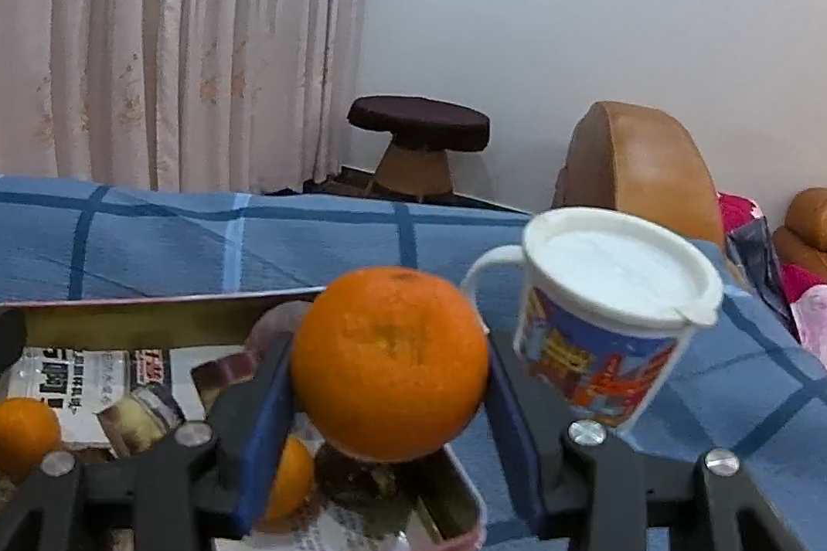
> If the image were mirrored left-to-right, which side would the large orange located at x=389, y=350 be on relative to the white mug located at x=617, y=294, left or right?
right
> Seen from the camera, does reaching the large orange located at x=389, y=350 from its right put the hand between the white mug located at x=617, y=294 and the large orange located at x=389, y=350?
yes
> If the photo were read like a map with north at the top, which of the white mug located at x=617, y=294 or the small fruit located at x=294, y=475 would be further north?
the white mug
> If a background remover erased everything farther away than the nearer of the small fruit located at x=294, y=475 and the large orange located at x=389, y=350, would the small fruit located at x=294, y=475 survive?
no
